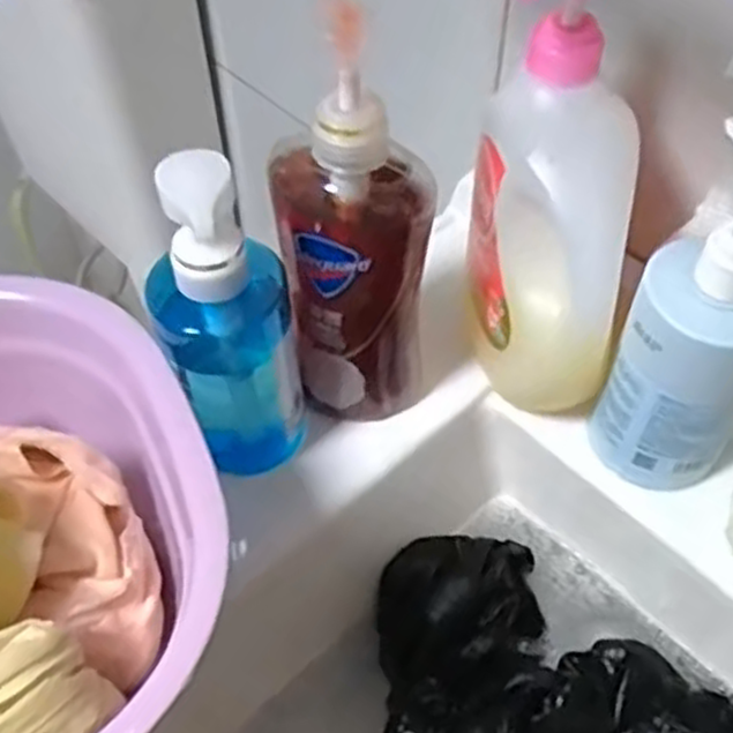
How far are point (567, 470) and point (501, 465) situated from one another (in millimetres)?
47

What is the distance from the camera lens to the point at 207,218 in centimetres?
36.5

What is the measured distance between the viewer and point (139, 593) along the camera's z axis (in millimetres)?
407

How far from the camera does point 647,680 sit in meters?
0.478

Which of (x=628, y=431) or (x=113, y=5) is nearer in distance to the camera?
(x=628, y=431)

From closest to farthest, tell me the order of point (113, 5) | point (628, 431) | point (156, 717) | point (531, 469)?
point (156, 717)
point (628, 431)
point (531, 469)
point (113, 5)

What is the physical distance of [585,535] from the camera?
54.5cm

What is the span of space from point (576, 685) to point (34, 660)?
29.5 centimetres

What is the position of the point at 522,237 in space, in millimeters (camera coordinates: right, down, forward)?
(80, -66, 453)

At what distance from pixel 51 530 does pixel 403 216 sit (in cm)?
21.7

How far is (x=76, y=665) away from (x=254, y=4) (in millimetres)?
625

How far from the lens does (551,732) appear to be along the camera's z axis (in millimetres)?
476

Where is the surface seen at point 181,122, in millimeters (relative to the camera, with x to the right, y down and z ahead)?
(-174, -229, 845)

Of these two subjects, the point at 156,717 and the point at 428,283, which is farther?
the point at 428,283

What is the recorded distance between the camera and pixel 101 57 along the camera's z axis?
0.778m

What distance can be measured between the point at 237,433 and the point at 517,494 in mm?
189

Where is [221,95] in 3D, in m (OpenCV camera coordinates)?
(-0.137, -0.255, 0.845)

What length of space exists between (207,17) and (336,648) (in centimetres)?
56.1

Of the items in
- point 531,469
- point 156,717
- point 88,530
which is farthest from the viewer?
point 531,469

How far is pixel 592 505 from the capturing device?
53.2 cm

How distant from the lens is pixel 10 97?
88.6cm

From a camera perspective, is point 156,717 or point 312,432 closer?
point 156,717

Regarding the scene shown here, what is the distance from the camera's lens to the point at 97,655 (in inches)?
15.36
